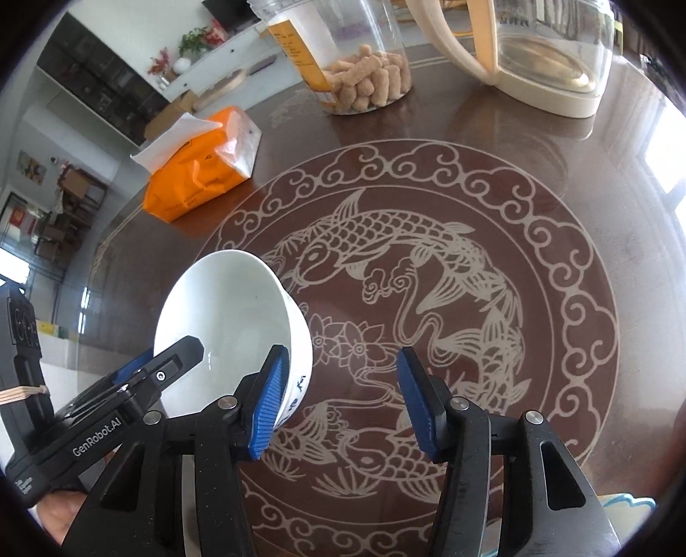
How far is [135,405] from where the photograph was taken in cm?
8.5

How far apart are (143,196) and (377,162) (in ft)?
1.452

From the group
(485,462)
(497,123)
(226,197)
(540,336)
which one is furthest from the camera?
(226,197)

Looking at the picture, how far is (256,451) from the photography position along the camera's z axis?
6.3 cm

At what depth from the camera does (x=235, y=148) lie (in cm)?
21.3

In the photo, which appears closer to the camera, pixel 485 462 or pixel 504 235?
pixel 485 462

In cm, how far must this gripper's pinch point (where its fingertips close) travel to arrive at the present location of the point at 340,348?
2.6

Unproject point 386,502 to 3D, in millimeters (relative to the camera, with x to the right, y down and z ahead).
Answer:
(27, 127, 113)

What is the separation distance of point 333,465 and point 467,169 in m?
0.213

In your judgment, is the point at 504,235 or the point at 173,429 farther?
the point at 504,235

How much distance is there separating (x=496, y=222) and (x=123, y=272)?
0.470 m

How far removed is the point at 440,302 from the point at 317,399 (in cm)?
9.3

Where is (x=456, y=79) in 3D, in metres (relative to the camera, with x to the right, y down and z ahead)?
(0.120, -0.210, 0.191)

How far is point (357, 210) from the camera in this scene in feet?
0.594

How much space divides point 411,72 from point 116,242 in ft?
1.811

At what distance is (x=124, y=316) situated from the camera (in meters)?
0.276

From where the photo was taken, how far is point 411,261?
0.509 feet

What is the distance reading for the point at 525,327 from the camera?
0.387 feet

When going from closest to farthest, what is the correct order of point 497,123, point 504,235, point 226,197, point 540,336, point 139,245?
point 540,336
point 504,235
point 497,123
point 226,197
point 139,245

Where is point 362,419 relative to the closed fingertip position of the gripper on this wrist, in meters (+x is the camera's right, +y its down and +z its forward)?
(0.012, 0.041, 0.007)

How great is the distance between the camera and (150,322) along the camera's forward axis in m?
0.241

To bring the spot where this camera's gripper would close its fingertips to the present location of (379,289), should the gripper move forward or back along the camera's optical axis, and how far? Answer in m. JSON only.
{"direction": "forward", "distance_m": 0.028}

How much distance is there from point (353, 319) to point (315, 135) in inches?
7.19

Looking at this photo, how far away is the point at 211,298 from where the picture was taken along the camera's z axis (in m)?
0.158

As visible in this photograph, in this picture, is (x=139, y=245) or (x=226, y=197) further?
(x=139, y=245)

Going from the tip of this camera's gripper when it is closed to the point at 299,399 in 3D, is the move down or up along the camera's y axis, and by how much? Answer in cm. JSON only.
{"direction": "down", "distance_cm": 2.1}

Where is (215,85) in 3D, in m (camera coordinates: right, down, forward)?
(-1.168, -1.873, 1.765)
